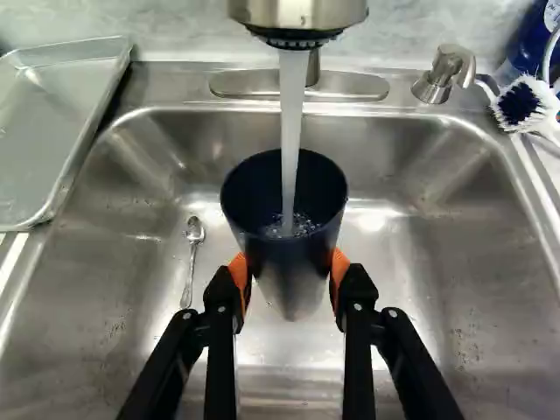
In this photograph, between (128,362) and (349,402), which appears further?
(128,362)

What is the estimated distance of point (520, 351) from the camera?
0.740 ft

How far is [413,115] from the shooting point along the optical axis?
11.57 inches

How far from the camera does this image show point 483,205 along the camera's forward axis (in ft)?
0.936

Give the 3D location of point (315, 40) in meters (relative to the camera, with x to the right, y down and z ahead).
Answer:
(0.009, -0.062, 0.072)

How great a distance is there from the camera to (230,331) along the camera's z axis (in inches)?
4.35

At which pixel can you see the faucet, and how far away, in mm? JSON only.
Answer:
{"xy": [297, 13], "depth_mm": 62}

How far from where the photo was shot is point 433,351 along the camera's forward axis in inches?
13.46

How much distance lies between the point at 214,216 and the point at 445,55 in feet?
1.464

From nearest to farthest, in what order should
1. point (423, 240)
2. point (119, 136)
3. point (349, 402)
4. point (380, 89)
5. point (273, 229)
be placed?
point (349, 402) < point (273, 229) < point (119, 136) < point (380, 89) < point (423, 240)

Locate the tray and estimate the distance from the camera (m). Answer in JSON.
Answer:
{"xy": [52, 131], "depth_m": 0.264}

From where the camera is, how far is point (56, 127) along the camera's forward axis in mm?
269

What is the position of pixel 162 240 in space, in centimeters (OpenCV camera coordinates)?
(-24.1, 4.1, 39.6)

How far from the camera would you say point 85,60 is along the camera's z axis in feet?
1.068

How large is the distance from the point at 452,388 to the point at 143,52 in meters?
0.714

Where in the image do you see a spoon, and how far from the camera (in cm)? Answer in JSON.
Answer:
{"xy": [192, 262], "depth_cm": 40.3}

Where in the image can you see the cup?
[284,253]

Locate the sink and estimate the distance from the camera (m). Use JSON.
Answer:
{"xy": [421, 262], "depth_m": 0.388}

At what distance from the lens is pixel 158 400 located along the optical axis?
83mm

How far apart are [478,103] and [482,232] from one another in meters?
0.190

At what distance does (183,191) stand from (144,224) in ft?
0.320

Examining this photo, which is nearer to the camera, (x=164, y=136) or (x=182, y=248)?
(x=164, y=136)
